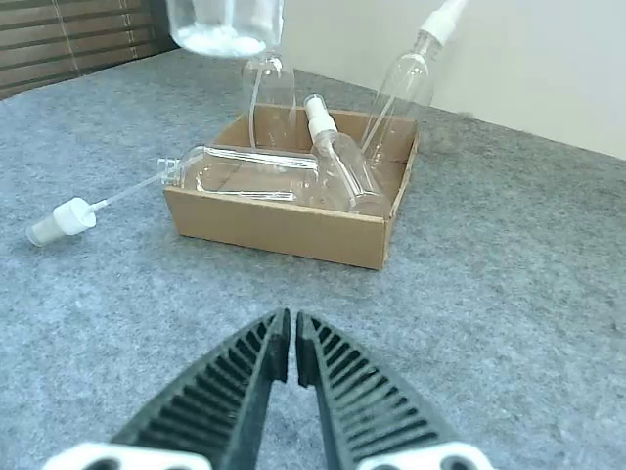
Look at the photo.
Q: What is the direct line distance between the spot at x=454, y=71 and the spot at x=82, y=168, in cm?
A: In the real scene, the spot at x=454, y=71 and the spot at x=82, y=168 are separated by 36.3 centimeters, point to point.
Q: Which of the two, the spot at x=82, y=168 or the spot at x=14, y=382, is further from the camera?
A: For the spot at x=82, y=168 versus the spot at x=14, y=382, the deeper object is the spot at x=82, y=168.
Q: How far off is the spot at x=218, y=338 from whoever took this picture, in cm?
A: Measured from the camera, the spot at x=218, y=338 is 24.5 centimeters away.
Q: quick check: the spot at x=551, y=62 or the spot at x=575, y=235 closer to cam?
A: Depth-wise, of the spot at x=551, y=62 and the spot at x=575, y=235, the nearer is the spot at x=575, y=235.
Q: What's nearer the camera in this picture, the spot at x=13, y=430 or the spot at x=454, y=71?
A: Between the spot at x=13, y=430 and the spot at x=454, y=71, the one closer to the camera is the spot at x=13, y=430.
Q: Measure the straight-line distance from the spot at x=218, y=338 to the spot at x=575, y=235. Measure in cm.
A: distance from the spot at x=218, y=338 to the spot at x=575, y=235 is roughly 25.0 centimeters
